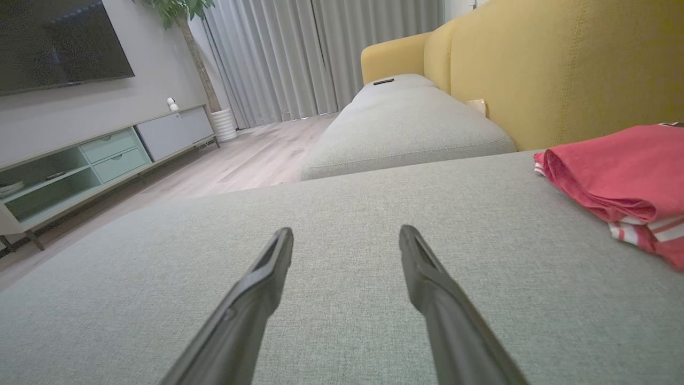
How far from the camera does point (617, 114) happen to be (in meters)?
0.456

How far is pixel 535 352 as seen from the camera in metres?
0.157

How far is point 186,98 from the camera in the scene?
3089 mm

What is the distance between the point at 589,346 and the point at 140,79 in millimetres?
3467

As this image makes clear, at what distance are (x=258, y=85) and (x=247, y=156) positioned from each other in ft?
6.200

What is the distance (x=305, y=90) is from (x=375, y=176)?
3.726 metres

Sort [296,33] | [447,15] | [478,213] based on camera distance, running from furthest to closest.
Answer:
[296,33] → [447,15] → [478,213]

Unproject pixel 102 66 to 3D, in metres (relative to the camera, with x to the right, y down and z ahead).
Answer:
(-1.972, -1.213, 2.056)

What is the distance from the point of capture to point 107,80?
2108 mm

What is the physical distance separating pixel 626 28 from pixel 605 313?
1.718 ft

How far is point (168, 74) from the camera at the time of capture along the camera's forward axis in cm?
283.5

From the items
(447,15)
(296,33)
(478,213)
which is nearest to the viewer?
(478,213)

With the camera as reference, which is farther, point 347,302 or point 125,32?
point 125,32

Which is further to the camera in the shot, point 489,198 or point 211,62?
point 211,62

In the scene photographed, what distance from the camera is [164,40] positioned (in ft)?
9.182

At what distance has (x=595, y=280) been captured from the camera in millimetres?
185

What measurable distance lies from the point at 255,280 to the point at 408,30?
393.4cm

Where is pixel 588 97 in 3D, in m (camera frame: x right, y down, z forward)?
(0.451, -0.213, 0.462)

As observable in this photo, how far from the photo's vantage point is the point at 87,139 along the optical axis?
5.678 feet

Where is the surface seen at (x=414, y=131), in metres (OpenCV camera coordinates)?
(0.188, -0.215, 0.689)

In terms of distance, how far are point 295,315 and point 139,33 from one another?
353.6 cm

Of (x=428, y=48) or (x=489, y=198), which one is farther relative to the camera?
(x=428, y=48)

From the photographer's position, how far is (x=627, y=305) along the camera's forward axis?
166 millimetres
